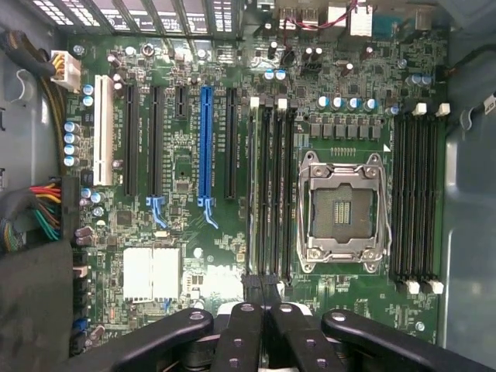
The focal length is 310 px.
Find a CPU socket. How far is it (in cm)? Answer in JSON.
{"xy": [342, 203], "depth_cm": 26.1}
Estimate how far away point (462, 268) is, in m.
0.249
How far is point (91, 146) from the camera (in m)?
0.252
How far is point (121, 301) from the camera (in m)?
0.257
